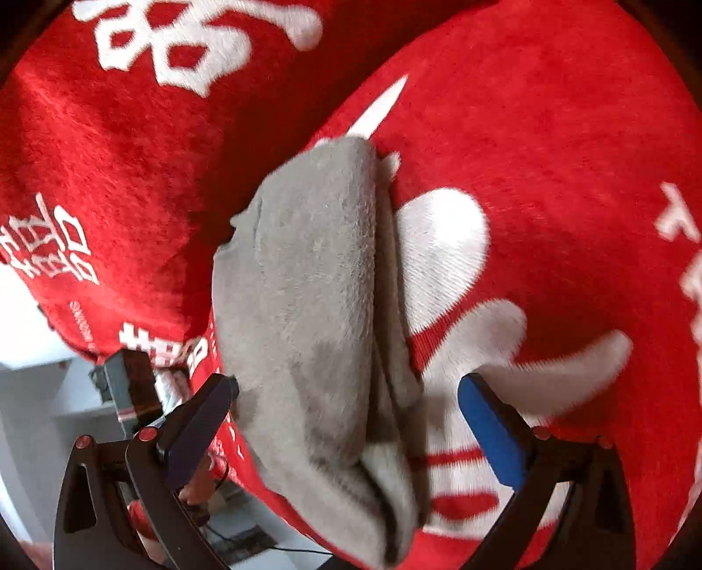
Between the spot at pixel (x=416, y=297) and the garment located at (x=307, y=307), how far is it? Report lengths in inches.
Around 2.1 inches.
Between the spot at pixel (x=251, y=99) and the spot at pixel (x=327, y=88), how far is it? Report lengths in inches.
Around 2.3 inches.
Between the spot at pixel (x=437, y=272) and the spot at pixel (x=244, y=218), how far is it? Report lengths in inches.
Around 7.4 inches.
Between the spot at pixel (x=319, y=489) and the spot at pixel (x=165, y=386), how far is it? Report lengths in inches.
Around 37.7 inches.
